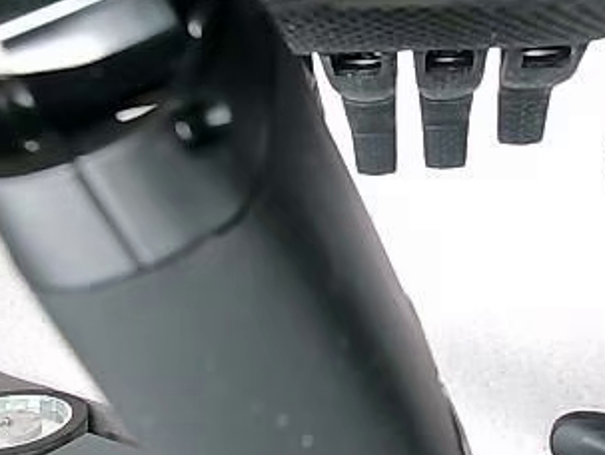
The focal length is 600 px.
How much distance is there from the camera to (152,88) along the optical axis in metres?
0.058

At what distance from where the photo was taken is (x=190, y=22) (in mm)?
59

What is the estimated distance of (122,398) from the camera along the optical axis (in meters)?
0.071

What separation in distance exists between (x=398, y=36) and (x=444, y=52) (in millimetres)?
33

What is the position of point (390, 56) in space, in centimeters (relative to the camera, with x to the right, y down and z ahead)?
(1.7, -3.4, 11.6)

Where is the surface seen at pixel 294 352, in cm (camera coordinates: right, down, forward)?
(-0.1, 1.4, 6.9)

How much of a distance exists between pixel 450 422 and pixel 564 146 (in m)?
0.519

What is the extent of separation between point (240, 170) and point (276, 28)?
0.74 inches

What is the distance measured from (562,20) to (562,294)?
1.783 feet

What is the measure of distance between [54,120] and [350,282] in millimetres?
35

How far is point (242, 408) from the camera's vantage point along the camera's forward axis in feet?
0.231

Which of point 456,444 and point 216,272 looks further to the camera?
point 456,444

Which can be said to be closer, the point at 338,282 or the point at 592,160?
the point at 338,282

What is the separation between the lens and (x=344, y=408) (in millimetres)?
76

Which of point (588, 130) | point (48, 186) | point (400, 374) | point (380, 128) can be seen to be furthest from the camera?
point (588, 130)

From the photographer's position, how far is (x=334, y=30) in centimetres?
8.1

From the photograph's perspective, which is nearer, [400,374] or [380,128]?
[400,374]

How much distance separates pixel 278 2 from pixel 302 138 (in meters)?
0.017

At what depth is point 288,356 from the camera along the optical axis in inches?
2.73

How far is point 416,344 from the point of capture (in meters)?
0.084

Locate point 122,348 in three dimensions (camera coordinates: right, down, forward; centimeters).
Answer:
(-1.8, 1.2, 6.5)

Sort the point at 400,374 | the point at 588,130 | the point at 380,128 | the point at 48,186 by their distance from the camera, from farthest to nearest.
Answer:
the point at 588,130 → the point at 380,128 → the point at 400,374 → the point at 48,186

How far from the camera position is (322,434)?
0.076 meters
